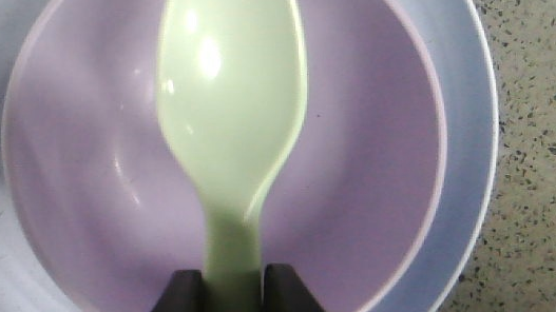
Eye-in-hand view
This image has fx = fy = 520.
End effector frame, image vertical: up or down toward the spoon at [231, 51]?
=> Up.
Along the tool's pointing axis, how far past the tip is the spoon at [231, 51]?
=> 0.8 centimeters.
